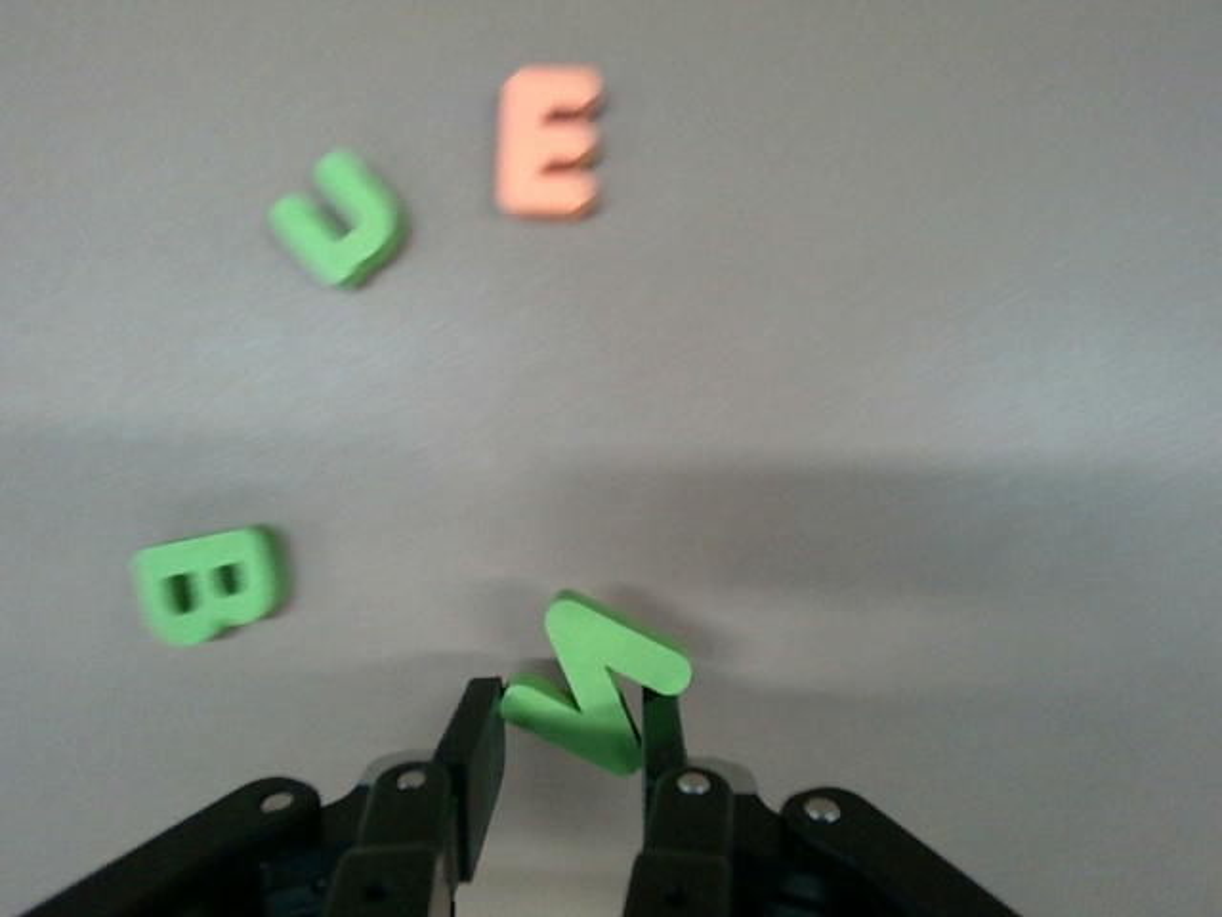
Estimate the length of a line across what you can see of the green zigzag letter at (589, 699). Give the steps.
Actual span ≈ 3.0 cm
Edge pixels: (565, 747), (631, 620)
Span in pixels = sqrt((631 - 565)^2 + (747 - 620)^2) = 143 px
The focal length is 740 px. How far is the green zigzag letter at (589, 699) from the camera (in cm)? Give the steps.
Depth = focal length * actual span / span in pixels = 740 * 3.0 / 143 = 15.5 cm
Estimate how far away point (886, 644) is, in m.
0.179
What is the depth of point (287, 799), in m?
0.109
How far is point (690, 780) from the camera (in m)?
0.118
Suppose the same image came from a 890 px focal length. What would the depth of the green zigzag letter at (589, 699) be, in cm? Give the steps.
Depth = focal length * actual span / span in pixels = 890 * 3.0 / 143 = 18.7 cm
